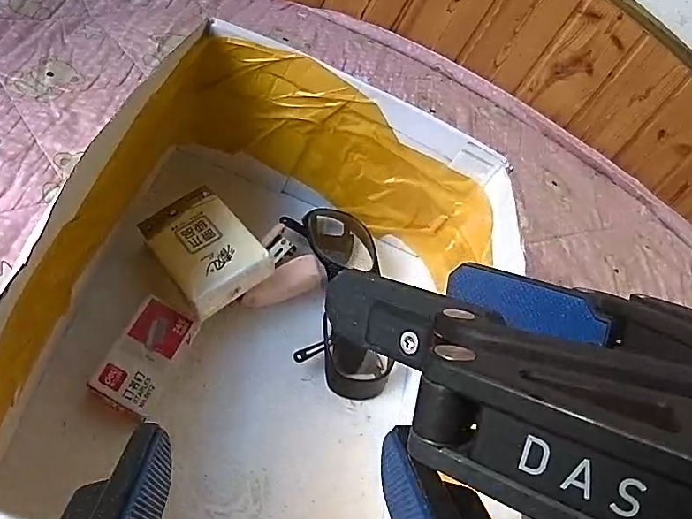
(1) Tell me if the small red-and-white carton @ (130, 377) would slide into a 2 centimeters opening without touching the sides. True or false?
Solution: false
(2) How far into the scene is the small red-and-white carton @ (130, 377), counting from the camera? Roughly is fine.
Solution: 11 inches
